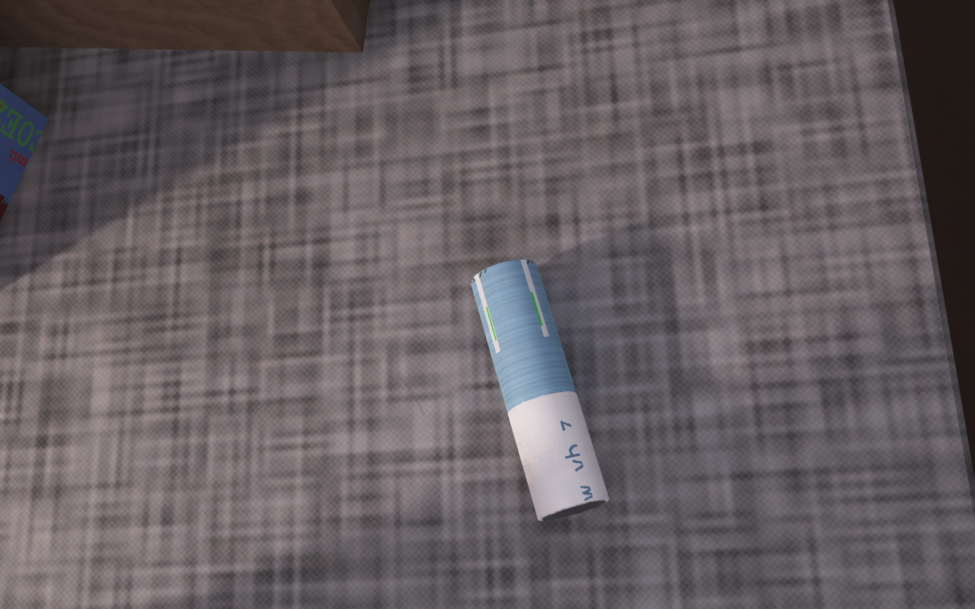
- How far would I have to move to get from the battery seen at 538,390 to the surface at 60,521 in a straight line in inches? Digits only.
= 5.6
- the depth at the surface at 573,445 in inches? Digits only.
= 9.8
- how far apart the surface at 573,445 and the surface at 485,523
Give it in inches. Digits only.
= 1.4
- Does the surface at 346,38 or the battery seen at 538,390 sit farther from the camera?
= surface at 346,38
- Find the depth of the surface at 500,307. Give it in inches. Digits only.
= 10.3
- What is the distance between the camera and the surface at 247,492 in inches? Digits only.
= 11.0
- Please tell me the depth of the surface at 485,523 as seen from the camera. Give it in inches. Digits only.
= 10.4
